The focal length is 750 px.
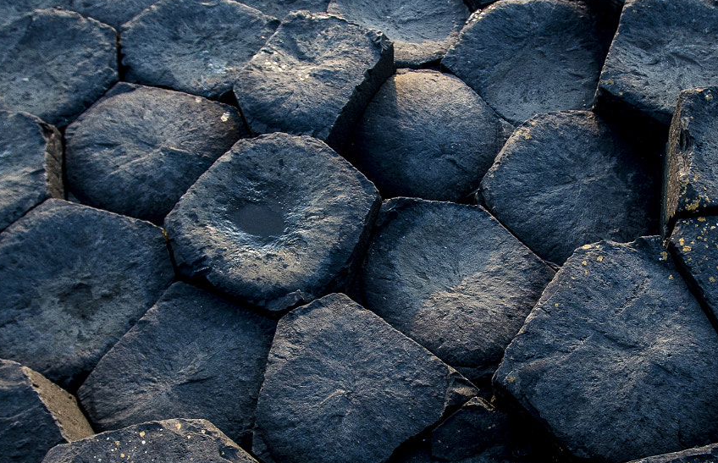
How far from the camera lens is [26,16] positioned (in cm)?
264

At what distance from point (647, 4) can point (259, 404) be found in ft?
4.98

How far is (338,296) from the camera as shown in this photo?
5.74 ft

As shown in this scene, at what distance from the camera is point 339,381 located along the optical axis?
5.32 feet

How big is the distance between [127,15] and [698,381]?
2.10 m

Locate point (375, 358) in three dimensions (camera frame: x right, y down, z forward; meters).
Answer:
(0.04, 0.28, 1.64)

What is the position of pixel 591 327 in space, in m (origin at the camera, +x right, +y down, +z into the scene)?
(0.51, 0.21, 1.58)

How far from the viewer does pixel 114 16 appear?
2676 millimetres

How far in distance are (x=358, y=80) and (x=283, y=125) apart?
0.78 ft

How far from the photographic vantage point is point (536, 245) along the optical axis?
193cm

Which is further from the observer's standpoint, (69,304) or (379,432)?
(69,304)

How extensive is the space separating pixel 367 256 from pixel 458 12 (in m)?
0.99

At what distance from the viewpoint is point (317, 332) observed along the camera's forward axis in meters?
1.69

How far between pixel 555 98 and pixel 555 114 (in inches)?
6.4

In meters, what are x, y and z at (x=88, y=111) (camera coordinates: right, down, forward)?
(-0.76, -0.33, 2.37)

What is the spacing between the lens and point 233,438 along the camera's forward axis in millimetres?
1698

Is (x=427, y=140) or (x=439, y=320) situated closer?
(x=439, y=320)

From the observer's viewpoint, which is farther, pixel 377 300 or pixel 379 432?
pixel 377 300

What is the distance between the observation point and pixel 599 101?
2.04 m

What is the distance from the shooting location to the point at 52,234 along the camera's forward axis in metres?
2.04

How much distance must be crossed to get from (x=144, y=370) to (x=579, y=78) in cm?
146
